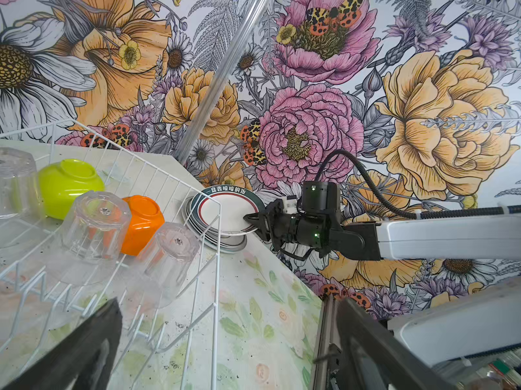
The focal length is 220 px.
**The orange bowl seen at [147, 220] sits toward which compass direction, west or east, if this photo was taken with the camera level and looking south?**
East

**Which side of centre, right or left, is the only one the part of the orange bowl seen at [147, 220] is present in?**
Left

